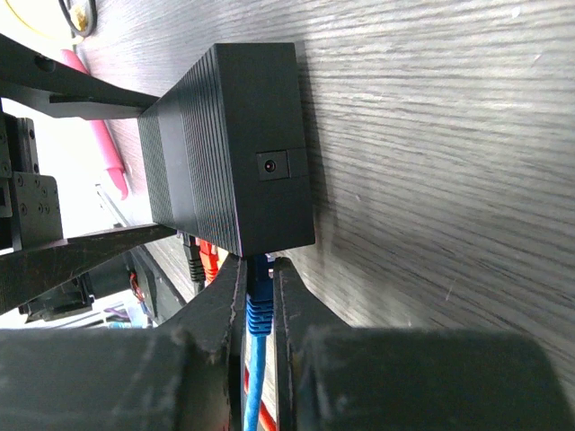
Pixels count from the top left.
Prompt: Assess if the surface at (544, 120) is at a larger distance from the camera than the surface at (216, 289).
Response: no

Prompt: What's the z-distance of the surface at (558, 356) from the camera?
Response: 0.085 m from the camera.

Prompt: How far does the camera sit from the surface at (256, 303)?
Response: Somewhere near 0.098 m.

